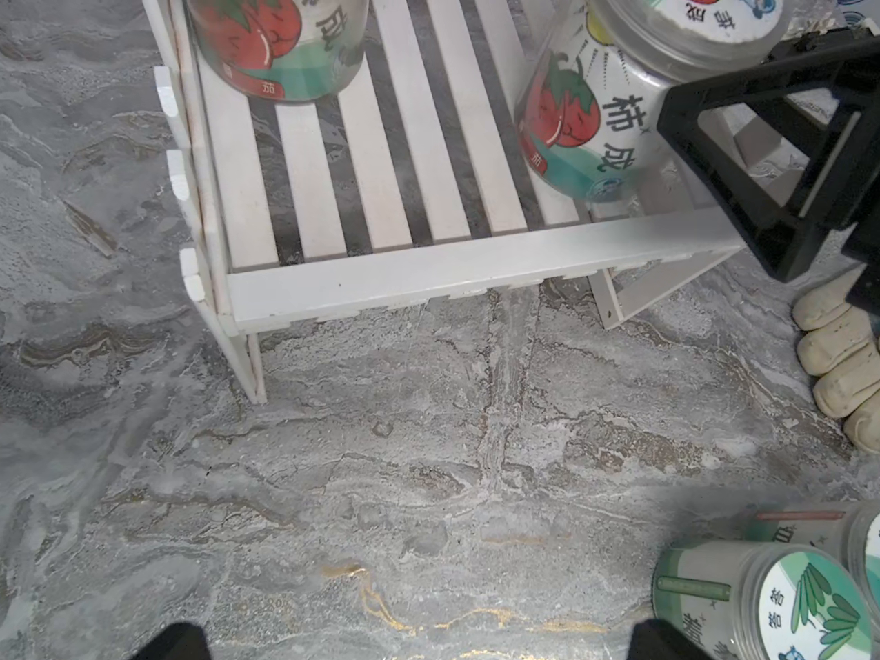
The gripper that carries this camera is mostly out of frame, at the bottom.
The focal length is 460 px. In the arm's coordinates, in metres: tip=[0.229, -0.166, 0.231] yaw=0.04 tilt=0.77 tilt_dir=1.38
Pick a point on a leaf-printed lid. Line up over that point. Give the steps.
Leaf-printed lid: pixel (813, 607)
Where the gripper would land: (350, 567)
Gap right in the picture: about 0.261 m
Gap up in the picture: about -0.021 m
Picture right, in the arm's axes = (cos(yaw), sin(yaw)) = (cos(0.04), sin(0.04)) = (0.999, 0.040)
Picture up, in the arm's axes = (-sin(yaw), cos(yaw)) = (-0.040, 0.999)
Move = gap right * picture right + gap up * picture up = 0.261 * (0.999, 0.040) + (-0.021) * (-0.040, 0.999) = (0.262, -0.011) m
Goal = tip + move = (0.229, -0.166) + (0.262, -0.011) = (0.491, -0.177) m
Distance to move = sqrt(0.262^2 + (-0.011)^2) = 0.262 m
Lined up already (within 0.02 m)? 0.262 >= 0.02, so no
